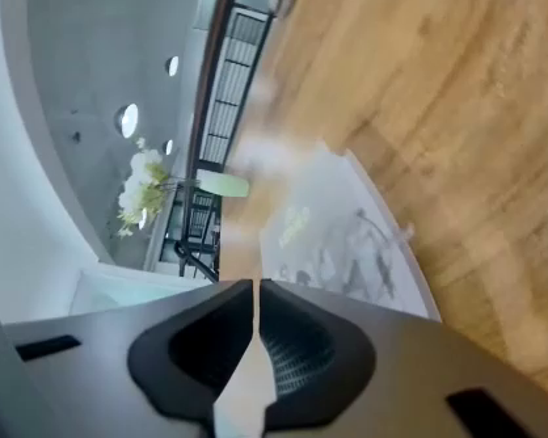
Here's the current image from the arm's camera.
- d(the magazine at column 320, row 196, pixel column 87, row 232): 272.4 centimetres.
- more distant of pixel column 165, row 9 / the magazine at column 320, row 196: Pixel column 165, row 9.
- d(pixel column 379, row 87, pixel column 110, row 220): 553.3 centimetres.
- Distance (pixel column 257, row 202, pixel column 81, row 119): 378.0 centimetres.
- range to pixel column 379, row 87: 14.5 centimetres.
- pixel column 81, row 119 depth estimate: 209.1 centimetres.
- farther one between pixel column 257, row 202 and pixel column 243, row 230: Pixel column 243, row 230.
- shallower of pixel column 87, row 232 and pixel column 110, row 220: Pixel column 87, row 232.
